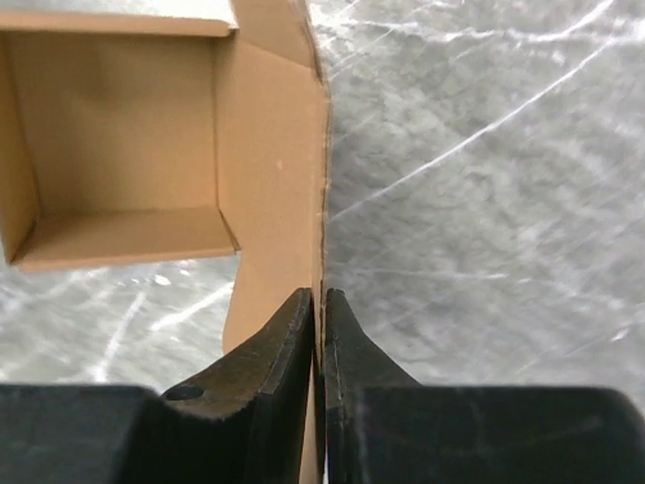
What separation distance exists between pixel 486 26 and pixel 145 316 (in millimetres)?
274

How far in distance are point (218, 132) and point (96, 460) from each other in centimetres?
25.8

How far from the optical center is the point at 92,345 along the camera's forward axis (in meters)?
0.327

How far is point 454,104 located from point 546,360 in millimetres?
170

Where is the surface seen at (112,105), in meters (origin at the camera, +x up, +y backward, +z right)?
(0.072, -0.267, -0.111)

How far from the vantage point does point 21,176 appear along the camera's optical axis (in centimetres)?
25.3

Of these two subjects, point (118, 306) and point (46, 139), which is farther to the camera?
point (118, 306)

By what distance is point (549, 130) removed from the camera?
0.980 feet

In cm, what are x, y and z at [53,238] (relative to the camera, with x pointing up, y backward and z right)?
(0.2, -25.4, -13.5)

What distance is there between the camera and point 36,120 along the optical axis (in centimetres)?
25.9

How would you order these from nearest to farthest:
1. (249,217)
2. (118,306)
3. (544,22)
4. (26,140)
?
(249,217) < (26,140) < (544,22) < (118,306)

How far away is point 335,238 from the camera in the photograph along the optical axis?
31.2 centimetres

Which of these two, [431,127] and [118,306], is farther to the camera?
[118,306]

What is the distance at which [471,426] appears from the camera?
0.032 m

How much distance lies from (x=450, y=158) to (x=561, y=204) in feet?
0.242

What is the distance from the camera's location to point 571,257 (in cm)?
30.7

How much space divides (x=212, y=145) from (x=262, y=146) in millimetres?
95

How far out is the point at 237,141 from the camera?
0.785 ft

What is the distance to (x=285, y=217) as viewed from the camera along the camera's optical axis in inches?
7.13

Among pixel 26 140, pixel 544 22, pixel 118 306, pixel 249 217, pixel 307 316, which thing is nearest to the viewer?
pixel 307 316

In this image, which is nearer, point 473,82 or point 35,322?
point 473,82

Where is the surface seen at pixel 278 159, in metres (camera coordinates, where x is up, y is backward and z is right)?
(0.030, -0.183, -0.016)

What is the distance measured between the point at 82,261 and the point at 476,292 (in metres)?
0.222
